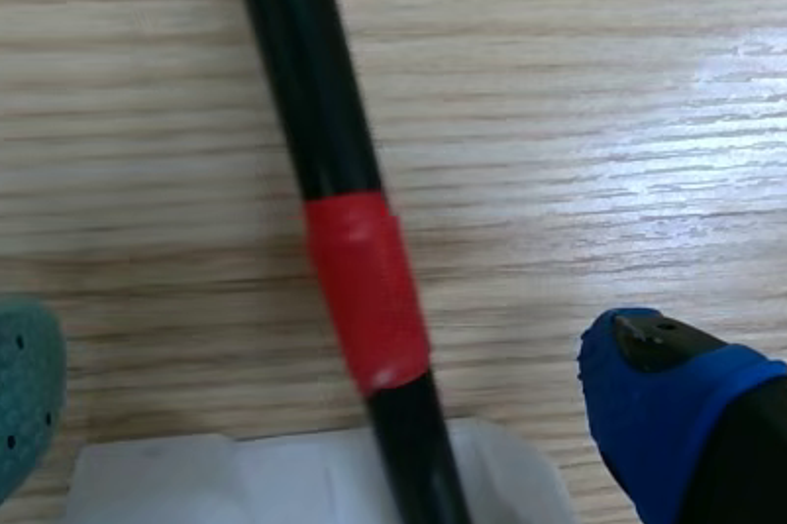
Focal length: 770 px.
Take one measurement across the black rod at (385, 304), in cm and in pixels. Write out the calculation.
True span ≈ 1.3 cm
Edges: (331, 319), (416, 296)
Apparent span = √((416 - 331)² + (319 - 296)²) = 88 px
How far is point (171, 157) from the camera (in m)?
0.122
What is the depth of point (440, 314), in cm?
14.6
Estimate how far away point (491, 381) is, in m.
0.155
